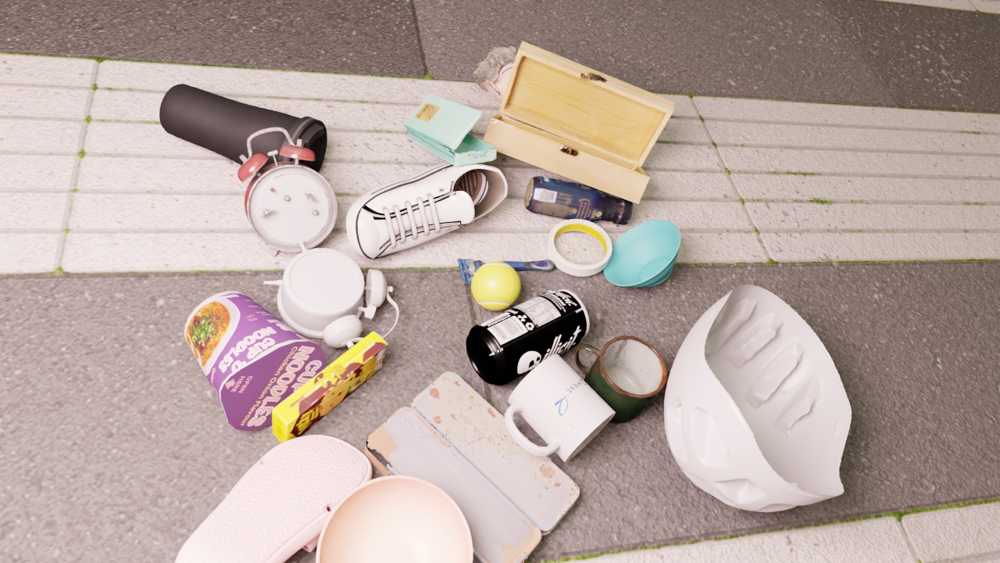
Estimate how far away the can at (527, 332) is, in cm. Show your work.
Opposite edges: (470, 363), (584, 306)
Real size parallel to the image plane ≈ 16.1 cm
Apparent size = sqrt((584 - 470)^2 + (363 - 306)^2) = 127 px
Focal length ≈ 720 px
Depth = focal length * real size / apparent size = 720 * 16.1 / 127 = 91.3 cm
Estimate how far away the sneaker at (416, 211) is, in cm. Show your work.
Opposite edges: (347, 236), (504, 176)
Real size parallel to the image plane ≈ 22.5 cm
Apparent size = sqrt((504 - 347)^2 + (236 - 176)^2) = 168 px
Depth = focal length * real size / apparent size = 720 * 22.5 / 168 = 96.4 cm
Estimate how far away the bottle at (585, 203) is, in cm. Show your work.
Opposite edges: (526, 192), (631, 213)
Real size parallel to the image plane ≈ 16.2 cm
Apparent size = sqrt((631 - 526)^2 + (213 - 192)^2) = 107 px
Depth = focal length * real size / apparent size = 720 * 16.2 / 107 = 109.0 cm
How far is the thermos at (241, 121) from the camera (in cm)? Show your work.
Opposite edges: (159, 110), (325, 153)
Real size parallel to the image plane ≈ 23.6 cm
Apparent size = sqrt((325 - 159)^2 + (153 - 110)^2) = 171 px
Depth = focal length * real size / apparent size = 720 * 23.6 / 171 = 99.4 cm
